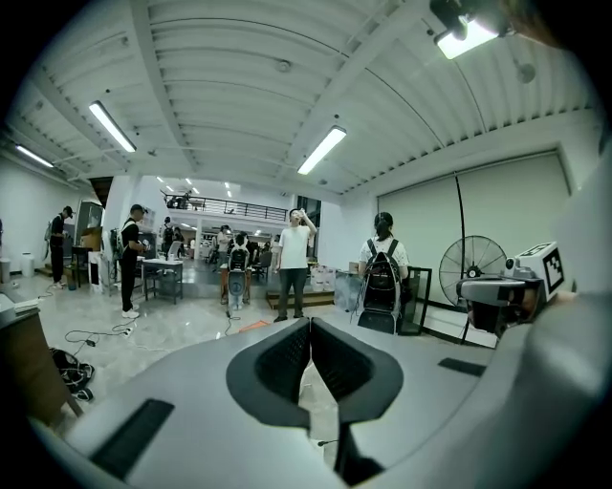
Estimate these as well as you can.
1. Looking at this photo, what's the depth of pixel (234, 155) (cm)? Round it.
Maybe 230 cm.
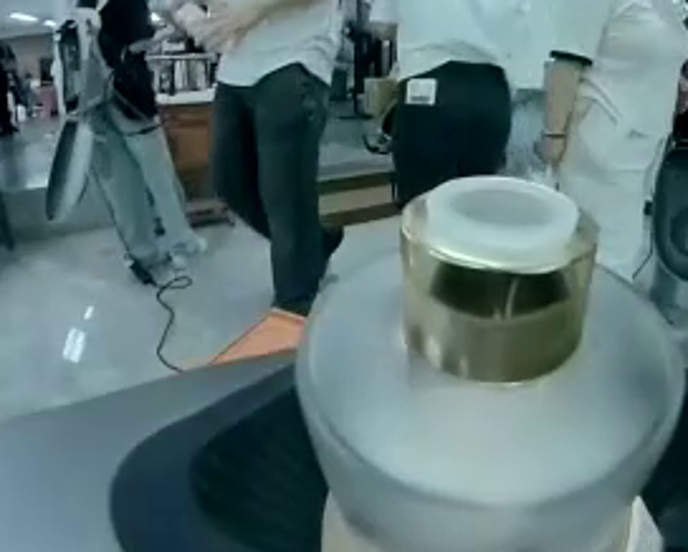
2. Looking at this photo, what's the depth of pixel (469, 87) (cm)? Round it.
Maybe 80 cm.
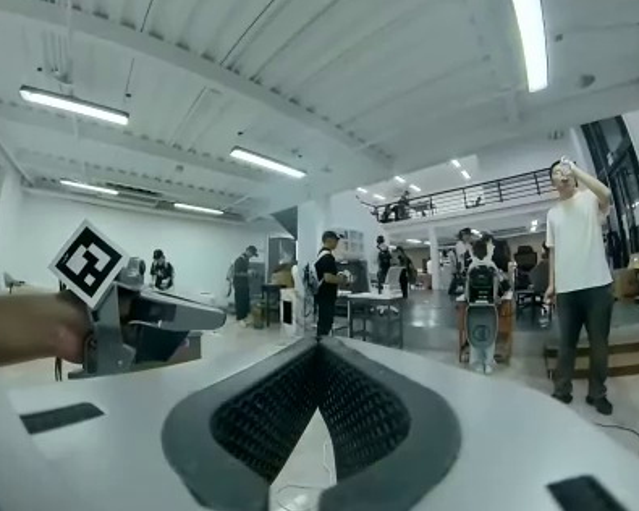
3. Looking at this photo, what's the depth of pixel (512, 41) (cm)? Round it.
Maybe 120 cm.
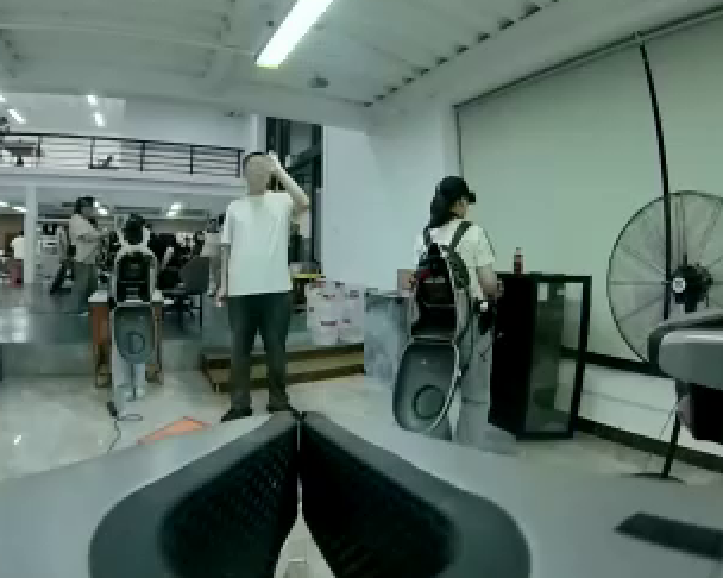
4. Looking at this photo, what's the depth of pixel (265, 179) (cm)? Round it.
Maybe 211 cm.
